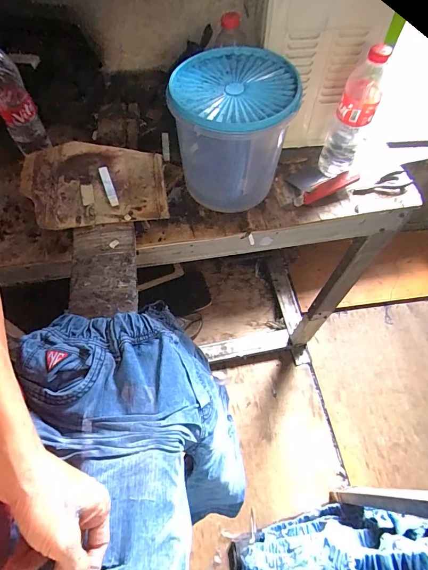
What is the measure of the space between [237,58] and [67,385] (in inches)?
20.63

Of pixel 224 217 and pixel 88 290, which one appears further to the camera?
pixel 224 217

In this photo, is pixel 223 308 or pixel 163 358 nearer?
pixel 163 358

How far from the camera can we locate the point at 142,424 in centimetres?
40.3

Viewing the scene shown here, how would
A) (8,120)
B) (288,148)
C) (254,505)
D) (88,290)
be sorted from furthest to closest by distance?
(254,505), (288,148), (8,120), (88,290)

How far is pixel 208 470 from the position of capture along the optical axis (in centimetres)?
49.3

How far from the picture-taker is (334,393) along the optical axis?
1328 millimetres

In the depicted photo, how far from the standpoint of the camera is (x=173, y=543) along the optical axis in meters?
0.362

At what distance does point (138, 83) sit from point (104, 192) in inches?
14.00

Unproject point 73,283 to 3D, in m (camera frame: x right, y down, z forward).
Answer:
(-0.208, -0.002, 0.505)

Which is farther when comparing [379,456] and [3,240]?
[379,456]

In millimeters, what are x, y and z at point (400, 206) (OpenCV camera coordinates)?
(362, -153, 662)

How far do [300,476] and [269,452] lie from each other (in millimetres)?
124

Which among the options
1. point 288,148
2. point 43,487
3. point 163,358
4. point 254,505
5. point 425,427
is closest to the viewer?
point 43,487

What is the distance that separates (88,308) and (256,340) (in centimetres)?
94.3

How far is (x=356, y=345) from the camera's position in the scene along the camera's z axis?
1410 millimetres

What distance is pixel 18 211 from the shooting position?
2.029ft

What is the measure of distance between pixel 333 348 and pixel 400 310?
36.9cm

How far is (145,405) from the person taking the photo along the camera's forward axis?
412 mm

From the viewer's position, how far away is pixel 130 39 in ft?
2.668

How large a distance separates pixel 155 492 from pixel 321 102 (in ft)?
2.248

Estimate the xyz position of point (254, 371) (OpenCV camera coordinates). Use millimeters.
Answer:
(156, 335, 1318)

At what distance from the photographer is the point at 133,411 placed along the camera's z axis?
0.408 metres
